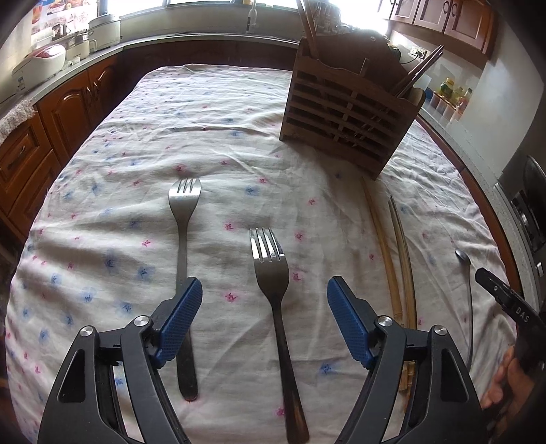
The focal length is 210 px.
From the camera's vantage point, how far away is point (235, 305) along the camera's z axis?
0.136 metres

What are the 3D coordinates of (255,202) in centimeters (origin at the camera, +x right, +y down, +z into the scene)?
(-0.7, -2.0, 18.9)

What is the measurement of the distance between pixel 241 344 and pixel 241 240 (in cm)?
7.8

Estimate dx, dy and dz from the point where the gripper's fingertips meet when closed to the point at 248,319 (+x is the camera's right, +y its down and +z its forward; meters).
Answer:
(-0.009, 0.029, 0.001)

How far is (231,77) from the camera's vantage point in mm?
387

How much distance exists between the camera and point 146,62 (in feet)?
2.715

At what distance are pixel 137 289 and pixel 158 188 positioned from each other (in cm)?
9.7

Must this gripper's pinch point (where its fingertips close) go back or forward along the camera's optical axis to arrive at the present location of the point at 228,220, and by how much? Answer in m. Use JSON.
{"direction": "forward", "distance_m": 0.043}

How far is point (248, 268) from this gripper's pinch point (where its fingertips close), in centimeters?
2.4

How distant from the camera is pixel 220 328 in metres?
0.125

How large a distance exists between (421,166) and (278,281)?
38.0 cm

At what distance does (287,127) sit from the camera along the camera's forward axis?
24.4 cm

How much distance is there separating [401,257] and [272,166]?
168mm

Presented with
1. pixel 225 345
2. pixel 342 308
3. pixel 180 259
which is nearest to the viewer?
pixel 342 308

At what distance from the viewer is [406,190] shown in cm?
25.1

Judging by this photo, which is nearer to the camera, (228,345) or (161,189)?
(228,345)

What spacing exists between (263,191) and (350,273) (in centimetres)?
10.9

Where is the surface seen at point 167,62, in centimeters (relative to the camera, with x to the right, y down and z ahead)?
(-55.5, -94.2, 86.2)

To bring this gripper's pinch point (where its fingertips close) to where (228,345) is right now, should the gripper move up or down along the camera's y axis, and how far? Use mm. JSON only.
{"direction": "down", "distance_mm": 44}

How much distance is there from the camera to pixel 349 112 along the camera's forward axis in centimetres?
19.9

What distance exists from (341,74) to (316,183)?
12.5cm

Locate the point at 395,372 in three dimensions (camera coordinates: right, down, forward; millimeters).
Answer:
(42, 46, 43)

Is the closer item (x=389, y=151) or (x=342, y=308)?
(x=342, y=308)

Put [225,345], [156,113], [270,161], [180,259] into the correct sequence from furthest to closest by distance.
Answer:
1. [156,113]
2. [270,161]
3. [180,259]
4. [225,345]

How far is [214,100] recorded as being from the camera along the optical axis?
0.993 ft

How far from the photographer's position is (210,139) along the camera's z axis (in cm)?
23.6

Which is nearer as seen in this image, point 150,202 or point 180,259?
point 180,259
